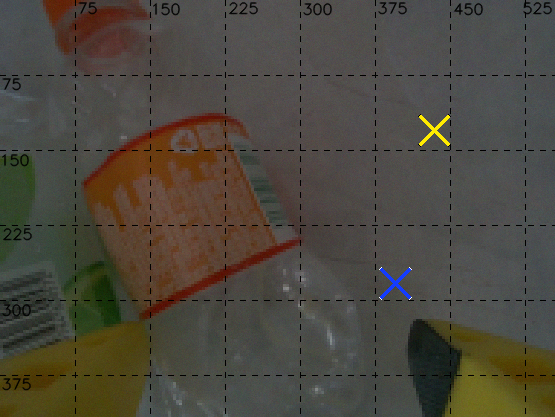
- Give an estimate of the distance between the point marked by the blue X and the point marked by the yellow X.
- 6.0 cm
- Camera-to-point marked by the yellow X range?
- 12.9 cm
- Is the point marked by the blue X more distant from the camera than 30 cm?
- nope
